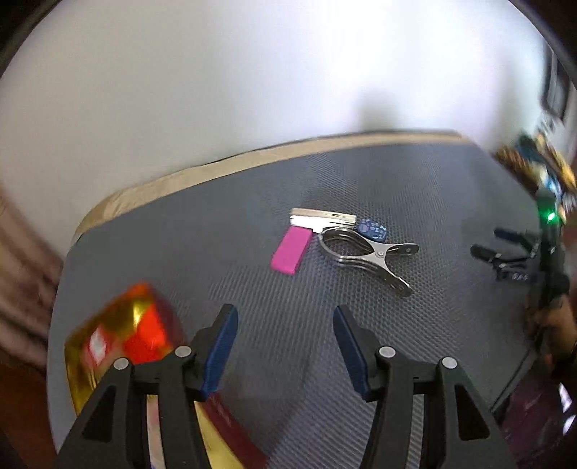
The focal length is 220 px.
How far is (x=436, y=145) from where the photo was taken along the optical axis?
43.1 centimetres

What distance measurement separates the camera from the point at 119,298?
21.6 cm

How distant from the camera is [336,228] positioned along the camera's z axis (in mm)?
287

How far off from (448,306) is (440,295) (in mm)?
17

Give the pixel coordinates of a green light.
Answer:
(550, 217)

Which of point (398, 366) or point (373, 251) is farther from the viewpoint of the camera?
point (373, 251)

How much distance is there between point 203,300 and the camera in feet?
0.855

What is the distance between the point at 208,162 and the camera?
0.431 metres

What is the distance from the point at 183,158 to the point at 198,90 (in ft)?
0.492

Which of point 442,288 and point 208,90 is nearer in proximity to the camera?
point 442,288

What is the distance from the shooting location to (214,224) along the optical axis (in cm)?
33.3

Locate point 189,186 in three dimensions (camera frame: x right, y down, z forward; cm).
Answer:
(-19.5, -12.0, 40.6)

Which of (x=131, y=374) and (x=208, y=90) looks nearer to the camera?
(x=131, y=374)

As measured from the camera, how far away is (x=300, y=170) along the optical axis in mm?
391

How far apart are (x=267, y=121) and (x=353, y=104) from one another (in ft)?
0.629

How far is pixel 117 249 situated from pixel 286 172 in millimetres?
353

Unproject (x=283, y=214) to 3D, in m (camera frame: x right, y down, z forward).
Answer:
(-0.004, -0.047, 0.329)

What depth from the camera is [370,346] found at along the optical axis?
0.260 feet
